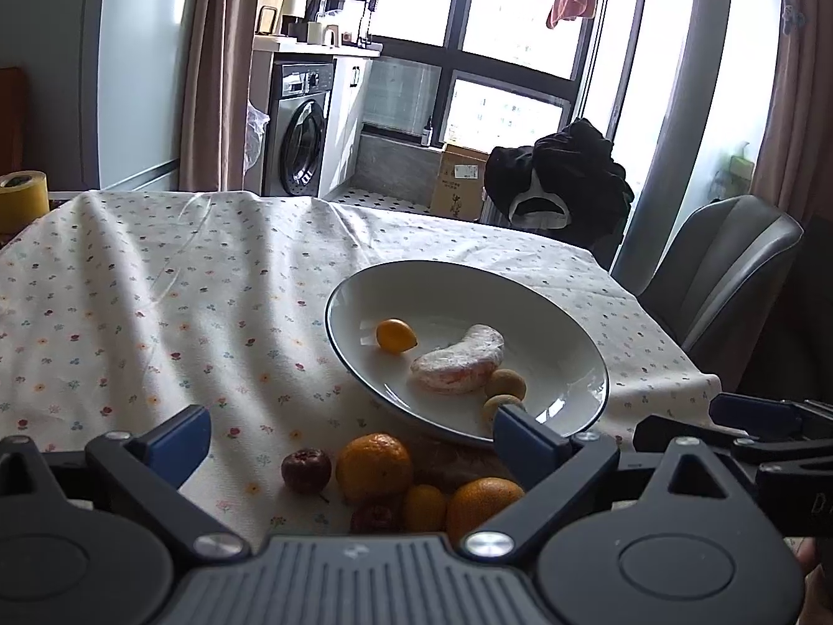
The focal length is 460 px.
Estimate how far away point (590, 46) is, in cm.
213.6
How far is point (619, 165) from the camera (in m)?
1.17
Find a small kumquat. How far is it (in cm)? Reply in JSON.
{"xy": [425, 507], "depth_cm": 21.1}
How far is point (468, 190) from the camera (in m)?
2.47
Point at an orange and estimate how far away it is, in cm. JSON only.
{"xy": [375, 467], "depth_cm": 21.4}
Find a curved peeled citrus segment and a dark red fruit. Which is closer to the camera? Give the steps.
Curved peeled citrus segment: pixel (459, 367), depth ≈ 29.9 cm
Dark red fruit: pixel (307, 471), depth ≈ 21.9 cm
Comparison: 21.9 < 29.9
Closer: dark red fruit
